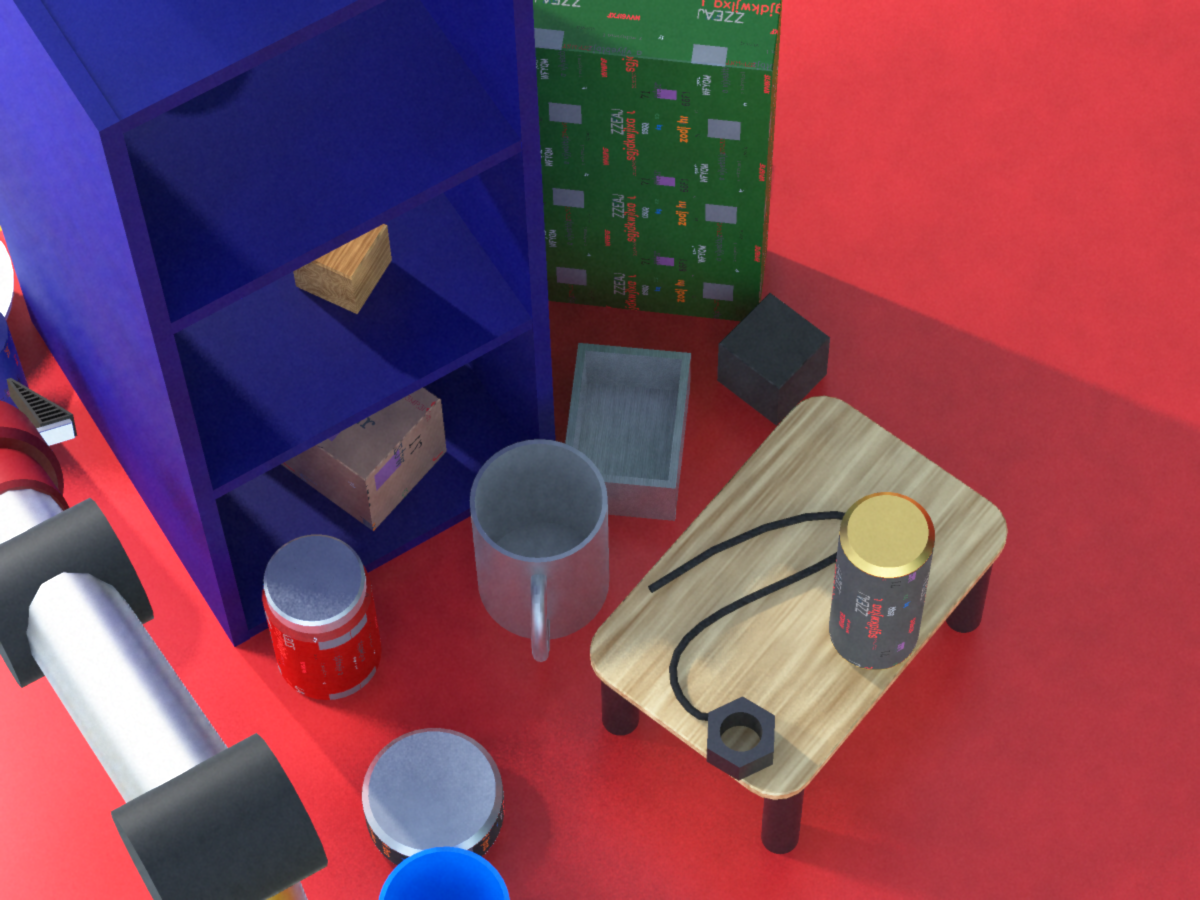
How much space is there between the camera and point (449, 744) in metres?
2.041

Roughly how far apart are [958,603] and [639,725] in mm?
221

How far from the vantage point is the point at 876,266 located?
223.4 centimetres

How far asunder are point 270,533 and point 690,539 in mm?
289

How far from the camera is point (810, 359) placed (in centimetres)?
214.8

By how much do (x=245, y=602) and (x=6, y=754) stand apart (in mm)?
174

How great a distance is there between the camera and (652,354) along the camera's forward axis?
84.75 inches

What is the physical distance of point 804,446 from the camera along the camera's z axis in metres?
2.043

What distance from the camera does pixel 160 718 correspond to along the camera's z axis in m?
1.618

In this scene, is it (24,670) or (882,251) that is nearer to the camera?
(24,670)

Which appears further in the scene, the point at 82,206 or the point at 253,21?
the point at 82,206

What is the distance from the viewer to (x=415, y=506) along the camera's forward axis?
2143mm

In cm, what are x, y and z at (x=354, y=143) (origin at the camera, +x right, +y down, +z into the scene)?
(-13.2, -16.5, 181.3)

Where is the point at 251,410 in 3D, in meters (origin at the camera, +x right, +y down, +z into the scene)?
(-0.202, -0.023, 1.957)

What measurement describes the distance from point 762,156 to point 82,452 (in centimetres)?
48.9

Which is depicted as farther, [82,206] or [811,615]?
[811,615]

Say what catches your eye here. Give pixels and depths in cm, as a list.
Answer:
- can [880, 580]: 186.2 cm
- tray [632, 424]: 217.7 cm

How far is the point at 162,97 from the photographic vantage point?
1597 mm
